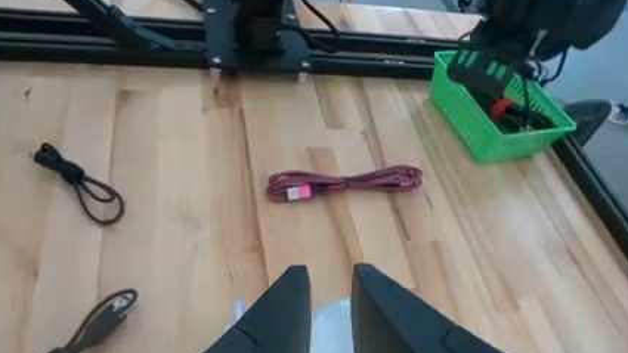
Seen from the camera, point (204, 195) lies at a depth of 0.452 m.
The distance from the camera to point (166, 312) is 0.367 m.
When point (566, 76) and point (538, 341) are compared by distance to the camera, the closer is point (538, 341).
